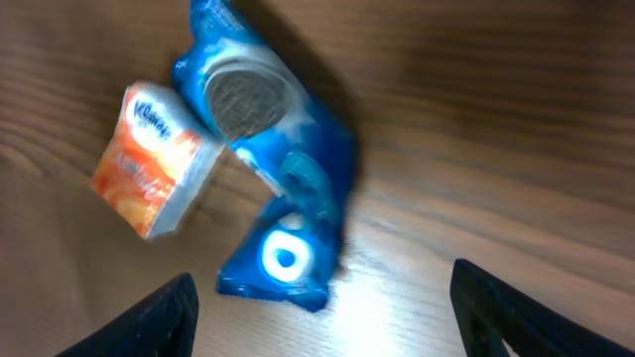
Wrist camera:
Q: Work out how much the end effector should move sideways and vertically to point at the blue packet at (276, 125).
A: left 0.6 inches; up 1.4 inches
